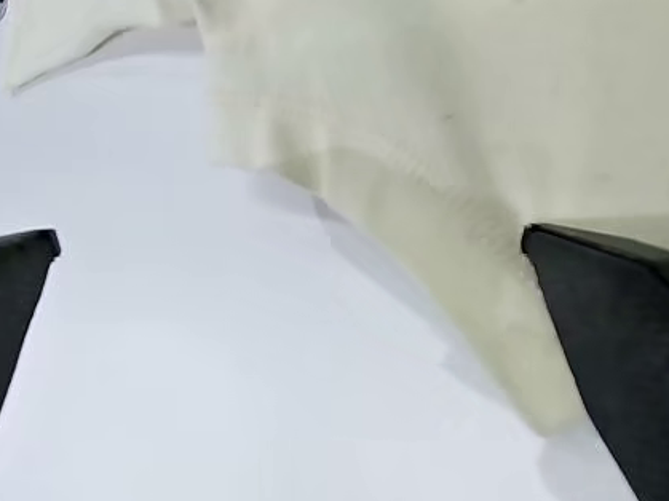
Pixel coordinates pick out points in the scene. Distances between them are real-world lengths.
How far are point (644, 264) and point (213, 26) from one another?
6.68 inches

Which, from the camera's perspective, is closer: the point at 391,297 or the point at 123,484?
the point at 391,297

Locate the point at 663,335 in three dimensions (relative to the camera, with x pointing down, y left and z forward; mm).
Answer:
(11, -42, 63)

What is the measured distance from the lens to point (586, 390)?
8.1 cm

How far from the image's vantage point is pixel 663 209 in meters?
0.104

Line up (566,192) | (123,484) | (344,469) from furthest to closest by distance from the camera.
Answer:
(123,484), (344,469), (566,192)

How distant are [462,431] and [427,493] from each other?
0.020 m

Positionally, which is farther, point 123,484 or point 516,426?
point 123,484

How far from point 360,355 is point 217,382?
0.070 metres

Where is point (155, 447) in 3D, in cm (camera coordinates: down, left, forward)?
(8.7, 7.9, 21.7)

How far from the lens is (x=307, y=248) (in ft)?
0.541

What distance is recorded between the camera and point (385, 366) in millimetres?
146

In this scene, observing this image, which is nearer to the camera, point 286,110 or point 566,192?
point 566,192

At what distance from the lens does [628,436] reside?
0.233 ft

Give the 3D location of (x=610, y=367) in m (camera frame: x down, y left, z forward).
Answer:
(0.018, -0.042, 0.074)

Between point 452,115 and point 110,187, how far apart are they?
0.188 metres

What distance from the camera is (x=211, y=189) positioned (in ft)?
0.646

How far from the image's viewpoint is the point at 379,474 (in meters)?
0.145

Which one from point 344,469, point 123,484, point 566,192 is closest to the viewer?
point 566,192

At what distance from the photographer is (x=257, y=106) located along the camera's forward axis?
0.556 ft

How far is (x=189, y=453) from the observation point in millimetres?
202

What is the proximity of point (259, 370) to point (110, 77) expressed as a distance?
173 mm

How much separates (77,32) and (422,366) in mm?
259
